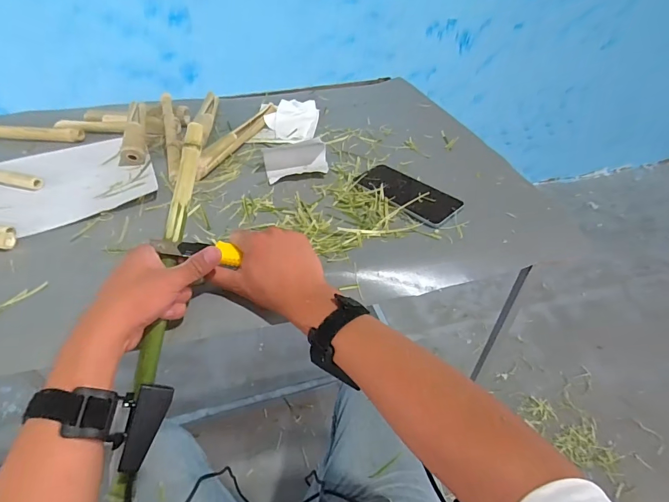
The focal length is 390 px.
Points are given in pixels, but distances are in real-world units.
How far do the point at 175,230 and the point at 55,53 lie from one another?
3.786 feet

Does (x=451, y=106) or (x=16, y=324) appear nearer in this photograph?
(x=16, y=324)

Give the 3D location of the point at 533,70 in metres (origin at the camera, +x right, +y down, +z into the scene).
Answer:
(0.908, -0.820, 1.787)

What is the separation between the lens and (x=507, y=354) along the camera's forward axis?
1.487 metres

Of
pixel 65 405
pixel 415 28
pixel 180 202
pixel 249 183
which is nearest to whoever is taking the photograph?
pixel 65 405

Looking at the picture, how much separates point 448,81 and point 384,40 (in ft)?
1.268

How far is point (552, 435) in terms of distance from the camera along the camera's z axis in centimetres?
126.4

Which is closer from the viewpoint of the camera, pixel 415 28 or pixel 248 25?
pixel 248 25

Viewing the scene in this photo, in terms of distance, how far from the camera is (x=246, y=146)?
0.715 metres

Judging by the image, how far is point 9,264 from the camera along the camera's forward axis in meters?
0.494

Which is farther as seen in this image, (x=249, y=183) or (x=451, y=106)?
(x=451, y=106)

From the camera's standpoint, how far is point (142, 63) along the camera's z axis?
123.8cm

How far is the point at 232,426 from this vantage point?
118.6 centimetres

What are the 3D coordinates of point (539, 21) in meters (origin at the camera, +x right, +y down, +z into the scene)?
(0.807, -0.904, 1.544)

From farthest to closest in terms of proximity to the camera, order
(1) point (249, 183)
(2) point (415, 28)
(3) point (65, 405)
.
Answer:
(2) point (415, 28), (1) point (249, 183), (3) point (65, 405)

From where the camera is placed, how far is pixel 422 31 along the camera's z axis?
1.446 meters

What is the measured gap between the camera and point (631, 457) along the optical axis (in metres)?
1.249

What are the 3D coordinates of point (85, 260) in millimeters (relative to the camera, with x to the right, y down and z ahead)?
(-315, 12, 496)

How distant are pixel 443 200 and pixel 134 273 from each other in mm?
418

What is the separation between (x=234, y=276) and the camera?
0.421 metres

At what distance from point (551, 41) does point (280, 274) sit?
1848mm

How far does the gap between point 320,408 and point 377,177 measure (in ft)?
2.859

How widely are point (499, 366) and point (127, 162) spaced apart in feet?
4.483
